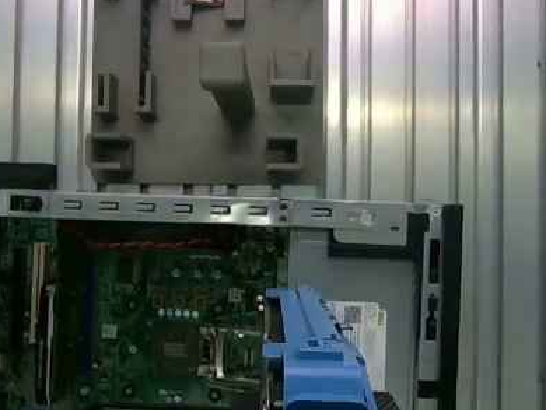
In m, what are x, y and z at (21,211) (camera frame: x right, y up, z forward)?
(-0.149, -0.004, 0.330)

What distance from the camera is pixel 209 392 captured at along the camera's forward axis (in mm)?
477

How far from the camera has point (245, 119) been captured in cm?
49.6

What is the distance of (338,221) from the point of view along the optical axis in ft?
1.076

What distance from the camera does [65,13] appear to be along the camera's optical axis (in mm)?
511

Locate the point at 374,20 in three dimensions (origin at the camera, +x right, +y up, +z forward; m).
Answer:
(0.093, 0.169, 0.506)

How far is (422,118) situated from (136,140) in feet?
0.844

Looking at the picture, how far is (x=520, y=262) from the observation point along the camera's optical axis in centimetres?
49.8

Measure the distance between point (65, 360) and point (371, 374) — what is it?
24.2cm

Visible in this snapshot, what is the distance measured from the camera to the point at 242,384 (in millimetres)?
473

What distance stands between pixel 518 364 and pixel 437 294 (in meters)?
0.227

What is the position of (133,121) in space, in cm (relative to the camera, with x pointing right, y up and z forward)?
(-12.4, 7.5, 49.6)

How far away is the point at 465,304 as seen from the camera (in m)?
0.498

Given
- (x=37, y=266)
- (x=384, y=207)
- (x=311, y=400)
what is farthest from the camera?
(x=37, y=266)

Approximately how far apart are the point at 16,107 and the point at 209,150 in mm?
185

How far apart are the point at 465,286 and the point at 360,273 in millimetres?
201

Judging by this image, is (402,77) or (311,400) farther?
(402,77)

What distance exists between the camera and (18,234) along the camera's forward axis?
0.486m

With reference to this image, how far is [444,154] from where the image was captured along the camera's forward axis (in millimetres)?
501

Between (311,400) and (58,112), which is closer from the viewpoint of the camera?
(311,400)

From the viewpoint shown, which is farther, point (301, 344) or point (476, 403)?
point (476, 403)

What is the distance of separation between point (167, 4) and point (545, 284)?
16.64 inches

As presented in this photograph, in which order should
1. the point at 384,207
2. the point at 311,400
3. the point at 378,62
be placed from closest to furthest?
the point at 311,400 < the point at 384,207 < the point at 378,62
